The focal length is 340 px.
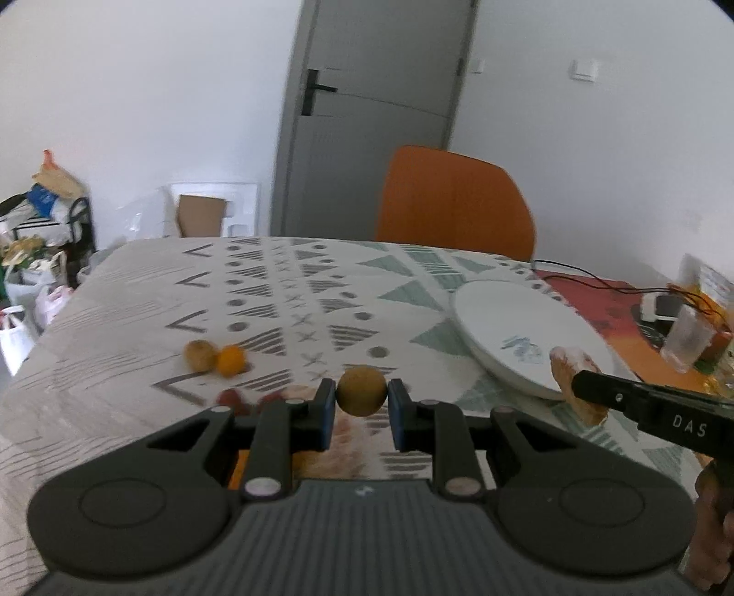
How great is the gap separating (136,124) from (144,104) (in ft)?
0.33

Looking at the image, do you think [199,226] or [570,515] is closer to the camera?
[570,515]

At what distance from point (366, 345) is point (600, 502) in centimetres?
28.5

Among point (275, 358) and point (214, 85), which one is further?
point (214, 85)

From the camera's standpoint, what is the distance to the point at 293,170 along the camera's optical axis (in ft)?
5.13

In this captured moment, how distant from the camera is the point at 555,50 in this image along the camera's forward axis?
34.81 inches

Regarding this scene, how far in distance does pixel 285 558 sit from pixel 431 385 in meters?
0.27

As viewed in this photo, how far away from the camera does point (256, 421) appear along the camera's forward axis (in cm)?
9.3

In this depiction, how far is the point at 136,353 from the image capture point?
251 mm

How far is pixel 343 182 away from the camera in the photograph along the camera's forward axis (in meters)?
1.66

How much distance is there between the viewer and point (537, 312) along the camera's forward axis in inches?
16.16

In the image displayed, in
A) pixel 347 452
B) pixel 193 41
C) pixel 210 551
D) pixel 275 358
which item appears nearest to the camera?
pixel 210 551

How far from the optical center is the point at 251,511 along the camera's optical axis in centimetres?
5.1

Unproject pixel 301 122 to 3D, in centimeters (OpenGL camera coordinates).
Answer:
(-30.0, 88.0, -144.0)

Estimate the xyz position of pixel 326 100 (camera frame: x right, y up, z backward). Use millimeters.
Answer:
(-180, 985, -1409)

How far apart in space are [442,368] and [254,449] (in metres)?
0.27

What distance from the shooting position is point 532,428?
0.08m

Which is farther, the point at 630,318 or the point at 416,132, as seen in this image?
the point at 416,132

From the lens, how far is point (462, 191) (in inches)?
33.38

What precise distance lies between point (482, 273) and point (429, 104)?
143.4 centimetres

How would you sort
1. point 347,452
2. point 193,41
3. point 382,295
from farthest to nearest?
point 193,41 → point 382,295 → point 347,452

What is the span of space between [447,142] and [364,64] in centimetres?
62.2

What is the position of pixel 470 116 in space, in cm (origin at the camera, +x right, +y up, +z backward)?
(53.7, 96.8, -147.8)
